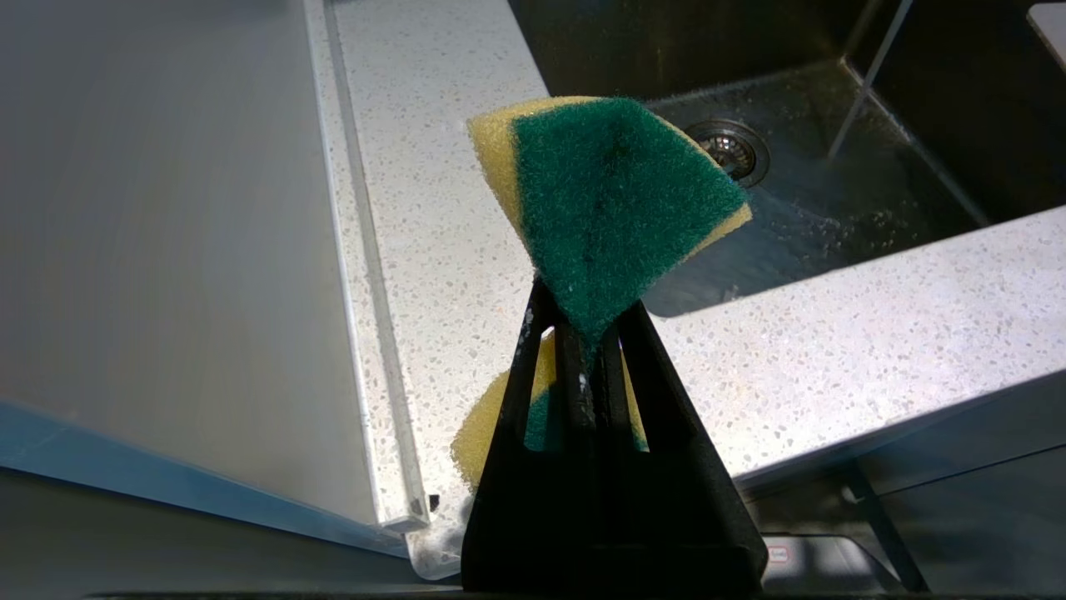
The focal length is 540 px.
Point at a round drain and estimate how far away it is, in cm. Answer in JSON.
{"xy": [727, 140], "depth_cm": 70.6}
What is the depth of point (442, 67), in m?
0.470
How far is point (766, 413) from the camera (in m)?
0.304
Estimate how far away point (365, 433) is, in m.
0.300
